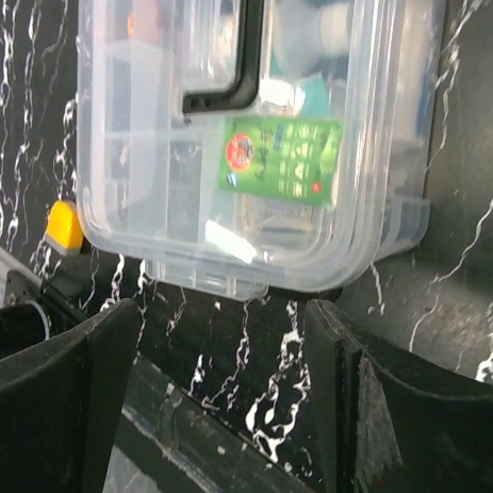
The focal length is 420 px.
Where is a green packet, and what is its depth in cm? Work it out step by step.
Pixel: (275, 157)
Edges: (273, 198), (285, 117)
Apparent size = √((285 - 273)² + (198 - 117)²) = 82 px
Real size ≈ 3.2 cm
Depth = focal length · real size / apparent size = 420 · 3.2 / 82 = 16.4 cm
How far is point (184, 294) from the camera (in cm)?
38.1
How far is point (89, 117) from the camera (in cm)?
23.1
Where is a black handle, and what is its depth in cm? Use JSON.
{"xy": [241, 93], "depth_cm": 17.0}
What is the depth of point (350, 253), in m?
0.15
